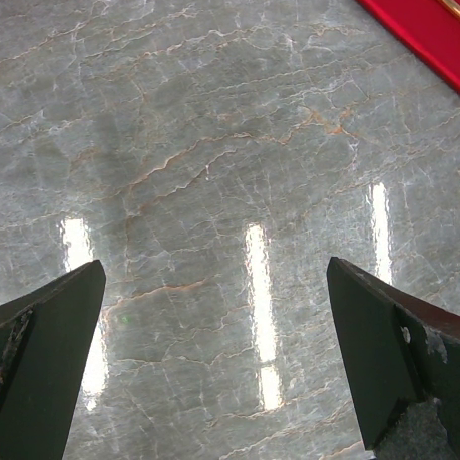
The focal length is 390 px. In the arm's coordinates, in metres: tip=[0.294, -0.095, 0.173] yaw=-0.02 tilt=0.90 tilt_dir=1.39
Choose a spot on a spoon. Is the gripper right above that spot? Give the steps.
Spoon: at (452, 6)
Spot straight below the gripper: (176, 245)
Offset right in the image ~ 0.246 m
Offset up in the image ~ 0.208 m
Image right, in the arm's axes = (cos(yaw), sin(yaw)) = (cos(-0.02), sin(-0.02)) = (1.000, -0.020)
Image up, in the arm's axes = (-sin(yaw), cos(yaw)) = (0.020, 1.000)
Move = offset right * image right + offset up * image up = 0.246 * (1.000, -0.020) + 0.208 * (0.020, 1.000) = (0.250, 0.203) m
Goal = tip + move = (0.294, -0.095) + (0.250, 0.203) = (0.544, 0.108) m
Length of the move = sqrt(0.250**2 + 0.203**2) = 0.322 m
Lined up (within 0.02 m)? 0.322 >= 0.02, so no
